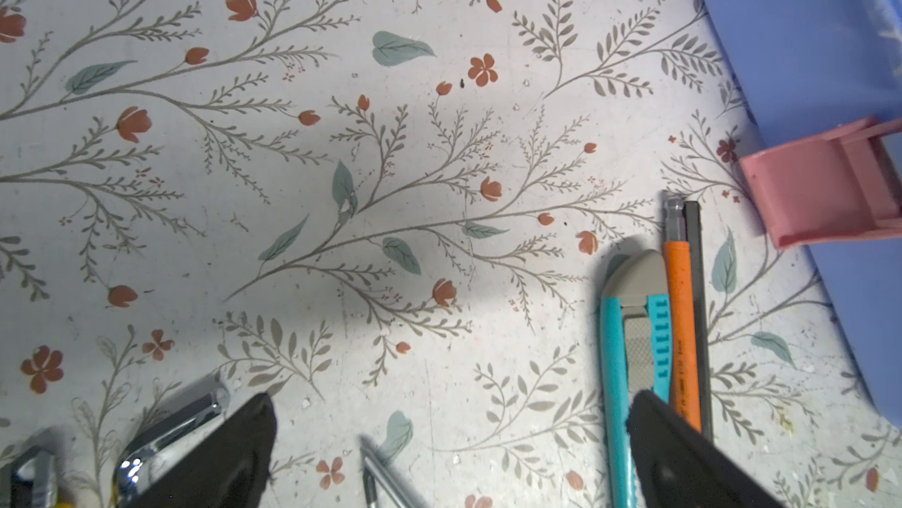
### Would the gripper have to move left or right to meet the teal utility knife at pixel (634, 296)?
Right.

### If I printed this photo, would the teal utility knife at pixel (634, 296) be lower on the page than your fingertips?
No.

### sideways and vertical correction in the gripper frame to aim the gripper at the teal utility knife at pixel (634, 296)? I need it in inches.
Right 3.4 inches, down 0.9 inches.

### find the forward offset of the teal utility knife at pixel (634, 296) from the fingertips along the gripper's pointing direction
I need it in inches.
2.8 inches.

